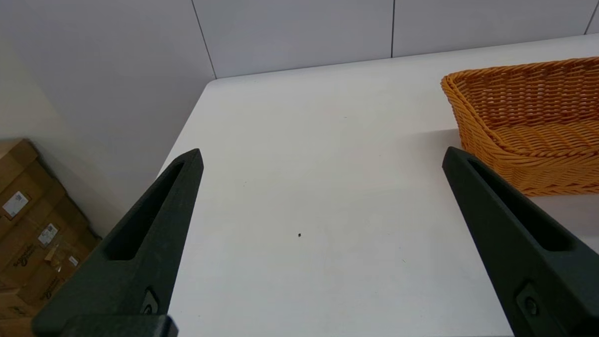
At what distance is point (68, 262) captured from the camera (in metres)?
1.067

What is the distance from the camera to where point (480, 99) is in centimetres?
43.7

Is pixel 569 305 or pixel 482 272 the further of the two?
pixel 482 272

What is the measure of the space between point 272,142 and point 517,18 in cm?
57.3

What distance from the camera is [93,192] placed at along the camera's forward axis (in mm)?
1030

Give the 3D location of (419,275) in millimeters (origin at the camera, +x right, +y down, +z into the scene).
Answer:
(117, 105, 310)

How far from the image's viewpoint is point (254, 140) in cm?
52.7

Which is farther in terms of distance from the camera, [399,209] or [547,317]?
[399,209]

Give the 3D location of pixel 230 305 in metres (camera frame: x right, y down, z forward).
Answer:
(-0.067, 0.133, 0.311)

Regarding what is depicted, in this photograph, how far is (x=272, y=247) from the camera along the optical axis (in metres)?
0.358

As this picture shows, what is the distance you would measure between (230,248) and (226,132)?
24.9cm

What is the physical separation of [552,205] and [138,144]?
0.902m

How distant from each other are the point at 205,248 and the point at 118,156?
2.260 ft

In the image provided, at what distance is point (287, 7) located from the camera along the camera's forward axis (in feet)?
2.094

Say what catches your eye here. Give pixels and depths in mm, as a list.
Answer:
- orange-tan basket (539,117): 440 mm

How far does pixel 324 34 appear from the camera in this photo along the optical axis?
2.204ft

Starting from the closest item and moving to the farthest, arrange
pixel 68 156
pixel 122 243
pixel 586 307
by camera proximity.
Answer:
pixel 586 307 < pixel 122 243 < pixel 68 156

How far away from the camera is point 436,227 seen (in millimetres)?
350
